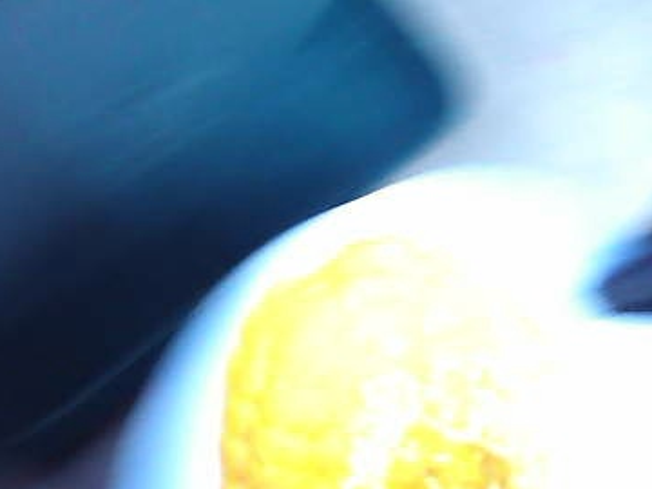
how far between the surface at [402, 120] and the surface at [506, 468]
32.0 cm.

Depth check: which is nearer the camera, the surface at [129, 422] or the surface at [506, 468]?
The surface at [506, 468].

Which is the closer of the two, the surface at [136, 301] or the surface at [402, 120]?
The surface at [136, 301].

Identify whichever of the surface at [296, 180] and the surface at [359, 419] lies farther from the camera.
The surface at [296, 180].

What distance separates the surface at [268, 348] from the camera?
9.2 cm.

